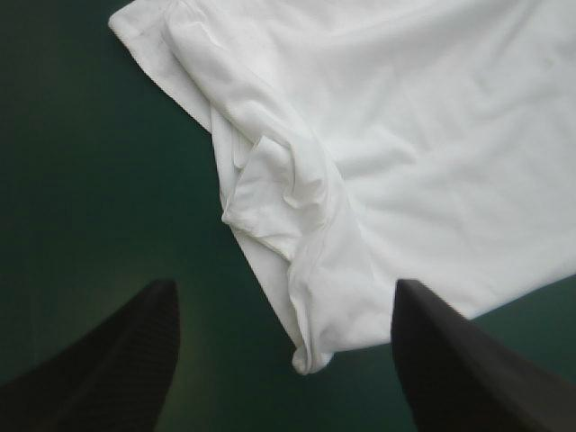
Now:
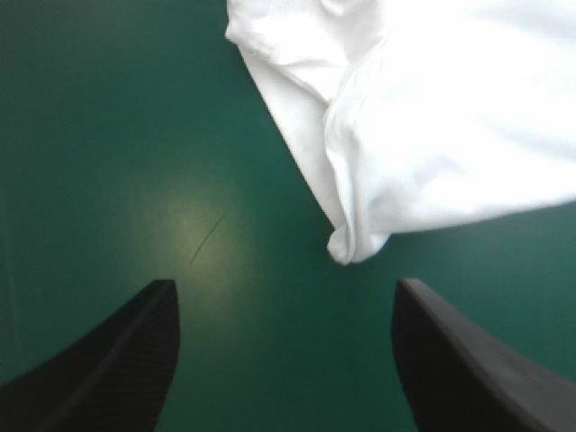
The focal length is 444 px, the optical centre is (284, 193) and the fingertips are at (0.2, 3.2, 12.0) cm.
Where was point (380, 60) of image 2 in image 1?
[322, 240]
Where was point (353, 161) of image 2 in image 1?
[308, 305]
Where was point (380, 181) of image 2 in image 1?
[326, 318]
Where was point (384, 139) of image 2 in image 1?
[327, 290]
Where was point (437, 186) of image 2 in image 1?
[364, 320]
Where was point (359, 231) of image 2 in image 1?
[313, 351]
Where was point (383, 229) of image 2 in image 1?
[329, 349]
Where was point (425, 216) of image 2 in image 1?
[356, 340]
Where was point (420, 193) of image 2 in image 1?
[353, 325]
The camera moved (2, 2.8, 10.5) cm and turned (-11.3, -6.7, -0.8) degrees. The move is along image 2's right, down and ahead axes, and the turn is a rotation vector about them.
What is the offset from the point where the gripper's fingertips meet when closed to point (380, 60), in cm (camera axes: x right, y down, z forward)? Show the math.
In image 1: (322, 240)
Lens distortion: small
Corrected for the turn = (322, 240) rotated by (11.3, 6.7, 0.8) degrees = (375, 153)
Parallax in y = 153 − 60 = 93 px
Pixels from centre = 153 − 193 = -40 px
Depth = (focal length × move down − pixels from centre × move ahead) / parallax = (444 × 2.8 − (-40) × 10.5) / 93 = (1243.2 − (-420)) / 93 = 1663.2 / 93 = 17.9 cm
Right of the camera = (x − centre x) × depth / focal length = (380 − 284) × 17.9 / 444 = 3.9 cm
Down from the camera = (y − centre y) × depth / focal length = (60 − 193) × 17.9 / 444 = -5.4 cm
Offset = (right, down, depth) − fingertips = (3.9, -5.4, 17.9) − (0.2, 3.2, 12.0) = (3.7, -8.6, 5.9) cm
Between the fingers? no
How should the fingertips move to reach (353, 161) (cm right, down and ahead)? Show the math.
In image 1: (308, 305)
Lens distortion: small
Corrected for the turn = (308, 305) rotated by (11.3, 6.7, 0.8) degrees = (358, 217)
Parallax in y = 217 − 161 = 56 px
Pixels from centre = 217 − 193 = 24 px
Depth = (focal length × move down − pixels from centre × move ahead) / parallax = (444 × 2.8 − 24 × 10.5) / 56 = (1243.2 − 252) / 56 = 991.2 / 56 = 17.7 cm
Right of the camera = (x − centre x) × depth / focal length = (353 − 284) × 17.7 / 444 = 2.8 cm
Down from the camera = (y − centre y) × depth / focal length = (161 − 193) × 17.7 / 444 = -1.3 cm
Offset = (right, down, depth) − fingertips = (2.8, -1.3, 17.7) − (0.2, 3.2, 12.0) = (2.6, -4.5, 5.7) cm
Between the fingers? no
